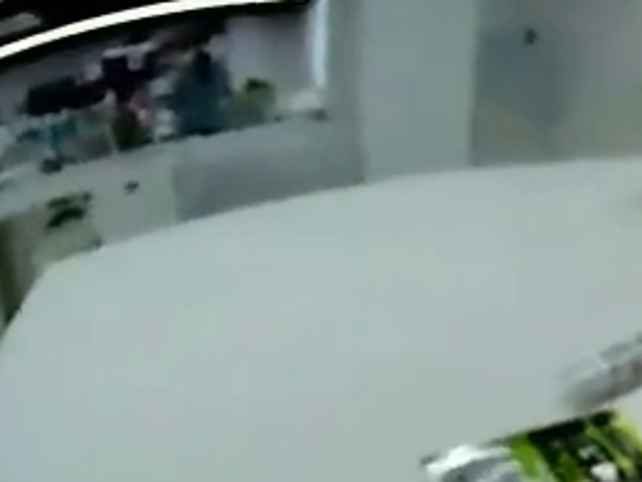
How far off is point column 212, row 202 from whoever took this picture?
=> Approximately 1.27 m.
How far off is point column 134, row 296 from point column 193, row 55?
=> Approximately 3.87 m.
Work out how far point column 357, row 109 is from the camera's viewpoint.
=> Approximately 2.76 m.
Give the 3D distance separating point column 308, row 57 and point column 212, row 202.
=> Approximately 4.16 m.
From where this photo was taken, how far away is point column 193, row 55?
=> Approximately 4.15 m.
Depth-wise, which is further back, point column 308, row 57 or point column 623, row 261?
=> Point column 308, row 57.
